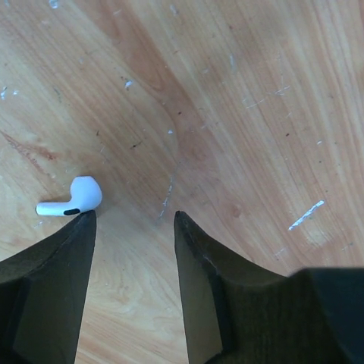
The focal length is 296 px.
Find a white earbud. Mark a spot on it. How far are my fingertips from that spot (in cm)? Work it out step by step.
Where the fingertips would meet: at (134, 219), depth ~ 14.9 cm
White earbud: at (85, 194), depth ~ 14.3 cm
Ahead = object depth - fingertip depth = 14.3 - 14.9 = -0.6 cm
Right of the fingertips ~ -2.3 cm
Down from the fingertips ~ -1.3 cm
Total distance = sqrt(ahead**2 + right**2 + down**2) = sqrt((-0.6)**2 + (-2.3)**2 + (-1.3)**2) = 2.7 cm
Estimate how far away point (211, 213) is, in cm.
16.7
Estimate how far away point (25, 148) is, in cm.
13.1
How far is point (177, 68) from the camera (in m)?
0.125
